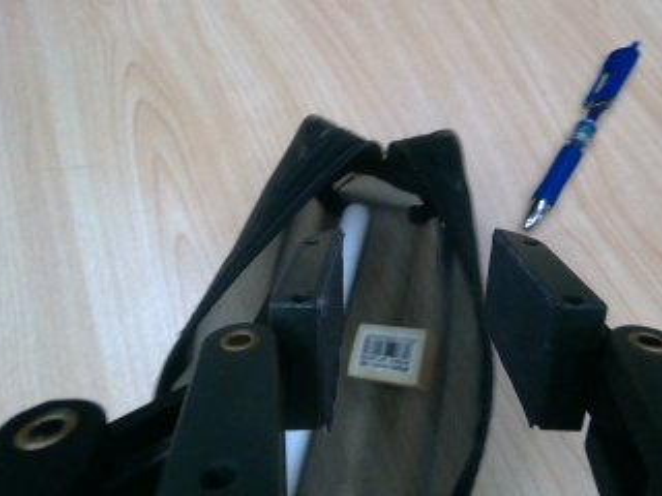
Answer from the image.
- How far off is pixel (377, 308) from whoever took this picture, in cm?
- About 20.6 cm from the camera.
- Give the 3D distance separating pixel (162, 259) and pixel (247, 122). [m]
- About 0.086 m.
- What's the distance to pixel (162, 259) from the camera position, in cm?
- The depth is 22.2 cm.
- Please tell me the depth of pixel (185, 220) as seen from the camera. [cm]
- Somewhere near 23.0 cm.
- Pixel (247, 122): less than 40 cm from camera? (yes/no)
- yes
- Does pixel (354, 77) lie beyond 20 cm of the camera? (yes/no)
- yes
